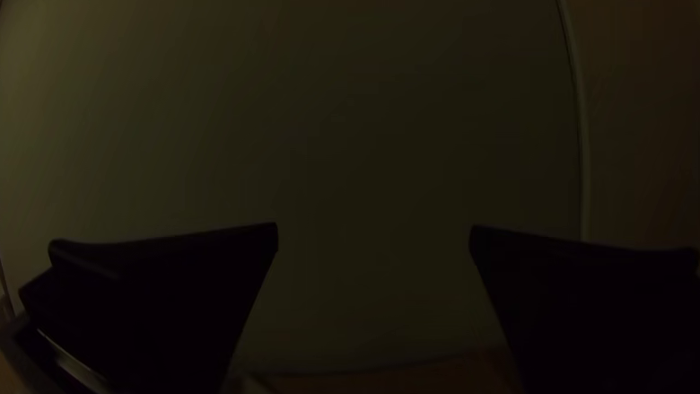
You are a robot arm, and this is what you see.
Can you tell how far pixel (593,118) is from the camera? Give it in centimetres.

It's roughly 47.6 centimetres from the lens.

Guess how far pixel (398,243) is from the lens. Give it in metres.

0.512 metres.

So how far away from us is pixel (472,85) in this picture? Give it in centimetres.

Estimated at 47.8 centimetres.

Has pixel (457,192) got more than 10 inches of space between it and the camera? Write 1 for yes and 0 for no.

1

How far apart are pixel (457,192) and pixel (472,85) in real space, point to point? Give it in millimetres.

About 188 millimetres, straight-line.

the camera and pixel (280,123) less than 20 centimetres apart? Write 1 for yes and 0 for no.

0

